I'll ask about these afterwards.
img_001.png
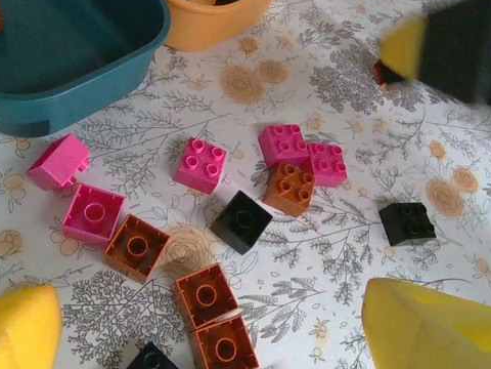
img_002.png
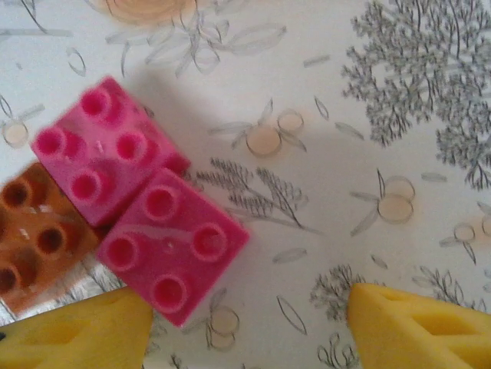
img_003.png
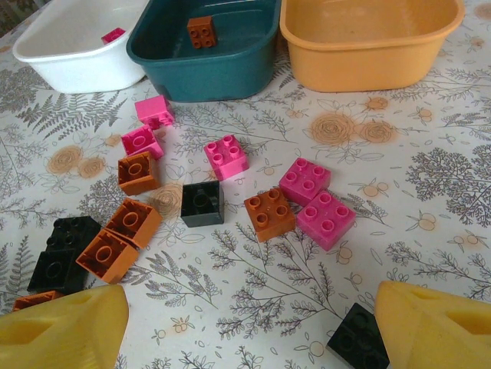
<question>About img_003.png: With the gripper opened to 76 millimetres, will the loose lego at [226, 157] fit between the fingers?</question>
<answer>yes</answer>
